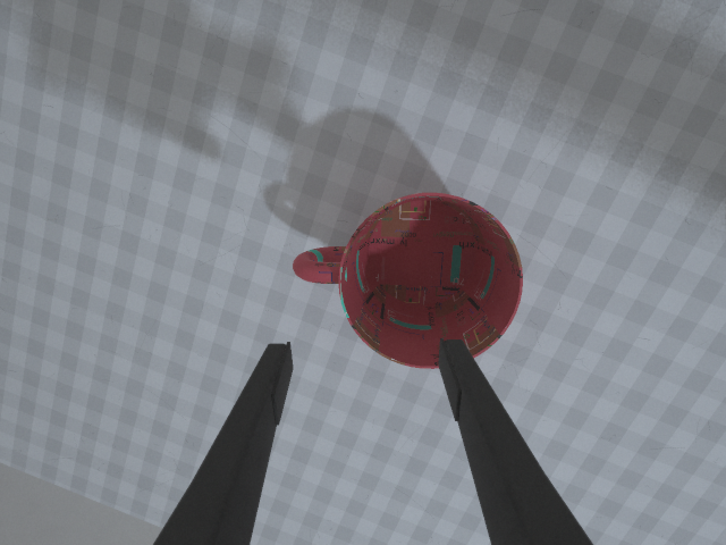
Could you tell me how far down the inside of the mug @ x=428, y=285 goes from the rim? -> 6.9 centimetres
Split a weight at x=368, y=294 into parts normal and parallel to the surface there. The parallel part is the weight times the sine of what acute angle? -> 84°
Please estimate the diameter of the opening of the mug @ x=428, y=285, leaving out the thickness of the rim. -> 7.4 centimetres
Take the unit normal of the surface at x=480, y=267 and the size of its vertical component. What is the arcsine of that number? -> 7°
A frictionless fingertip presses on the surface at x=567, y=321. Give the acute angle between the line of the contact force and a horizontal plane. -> 90°
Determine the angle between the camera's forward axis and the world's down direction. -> 15°
